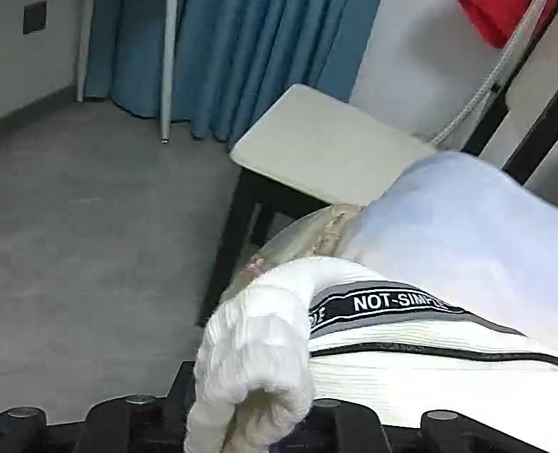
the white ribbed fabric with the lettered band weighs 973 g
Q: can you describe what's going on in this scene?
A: it's an indoor spot with a grey floor, seen from above, with a pale-topped piece of furniture on dark legs in the middle and blue fabric hanging behind it. in front there's a white ribbed piece of fabric with a dark lettered band, right by the black gripper, and a pale blue and white soft-looking thing beside it. something red shows in the top right corner.
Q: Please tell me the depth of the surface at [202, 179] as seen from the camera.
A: 1.63 m
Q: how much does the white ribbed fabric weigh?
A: 973 g
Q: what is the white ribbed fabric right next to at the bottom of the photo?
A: it's right next to the black gripper.
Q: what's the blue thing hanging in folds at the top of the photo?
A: it looks like a blue curtain.
